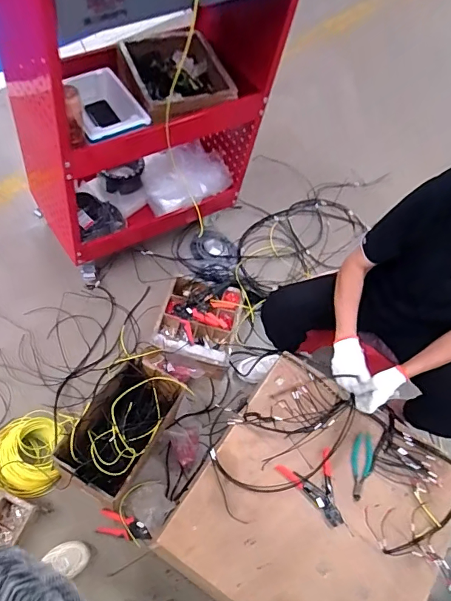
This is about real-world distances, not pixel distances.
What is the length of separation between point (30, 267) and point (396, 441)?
1.355 metres

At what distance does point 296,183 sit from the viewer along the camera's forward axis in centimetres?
209.9

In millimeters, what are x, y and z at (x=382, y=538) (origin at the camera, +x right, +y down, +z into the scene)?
(377, 587, 1016)

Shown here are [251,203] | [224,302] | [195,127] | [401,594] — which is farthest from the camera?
[251,203]

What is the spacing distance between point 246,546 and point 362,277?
29.31 inches

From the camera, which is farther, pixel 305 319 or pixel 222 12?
pixel 222 12

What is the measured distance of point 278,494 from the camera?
1.039 m

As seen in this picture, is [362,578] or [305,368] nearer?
[362,578]

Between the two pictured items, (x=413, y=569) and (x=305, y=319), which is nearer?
(x=413, y=569)

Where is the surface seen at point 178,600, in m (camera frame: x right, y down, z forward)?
(-0.128, 0.867, 1.063)

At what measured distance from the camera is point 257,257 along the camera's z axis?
6.098ft

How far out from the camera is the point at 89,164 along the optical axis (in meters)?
1.284

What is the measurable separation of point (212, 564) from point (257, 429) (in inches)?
14.46

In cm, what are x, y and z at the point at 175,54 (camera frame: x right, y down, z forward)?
(-19.2, -75.8, 157.5)

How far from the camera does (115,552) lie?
109.0cm

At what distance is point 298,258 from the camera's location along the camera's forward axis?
188.0cm

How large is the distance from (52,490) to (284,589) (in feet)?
2.329

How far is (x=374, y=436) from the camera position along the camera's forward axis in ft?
3.923

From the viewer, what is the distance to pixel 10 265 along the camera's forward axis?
1.549 m

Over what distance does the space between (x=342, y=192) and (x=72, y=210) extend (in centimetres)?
124.2

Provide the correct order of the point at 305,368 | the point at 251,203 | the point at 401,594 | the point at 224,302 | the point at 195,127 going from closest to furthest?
the point at 401,594 < the point at 305,368 < the point at 195,127 < the point at 224,302 < the point at 251,203

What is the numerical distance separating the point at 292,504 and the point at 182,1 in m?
1.202

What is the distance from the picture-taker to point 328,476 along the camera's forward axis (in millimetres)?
1105
